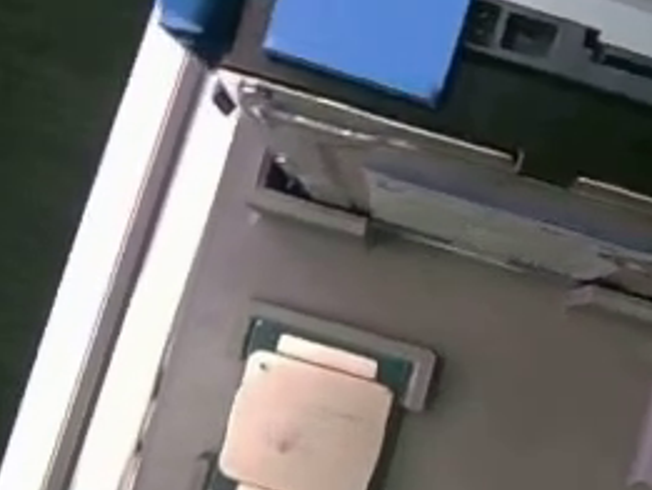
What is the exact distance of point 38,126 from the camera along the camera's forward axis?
1.171 m

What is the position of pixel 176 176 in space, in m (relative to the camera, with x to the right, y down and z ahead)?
(-0.044, -0.020, 0.307)

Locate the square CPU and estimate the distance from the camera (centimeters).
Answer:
[313, 433], 27.2 centimeters

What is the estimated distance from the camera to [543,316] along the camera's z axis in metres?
0.282

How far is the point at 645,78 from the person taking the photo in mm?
141

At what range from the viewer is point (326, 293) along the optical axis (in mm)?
288

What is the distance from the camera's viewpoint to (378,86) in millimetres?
140

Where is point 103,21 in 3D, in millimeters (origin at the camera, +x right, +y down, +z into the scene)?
(-245, -247, 1175)

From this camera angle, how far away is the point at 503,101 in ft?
0.466

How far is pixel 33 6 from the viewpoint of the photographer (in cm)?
118.4

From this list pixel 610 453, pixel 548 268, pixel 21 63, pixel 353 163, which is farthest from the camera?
pixel 21 63

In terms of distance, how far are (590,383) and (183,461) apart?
0.121 meters

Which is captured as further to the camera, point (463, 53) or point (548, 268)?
point (548, 268)

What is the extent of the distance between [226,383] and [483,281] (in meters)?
0.081

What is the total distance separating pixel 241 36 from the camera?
0.483 feet

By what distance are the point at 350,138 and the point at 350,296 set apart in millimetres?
132

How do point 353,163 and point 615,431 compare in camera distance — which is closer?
point 353,163
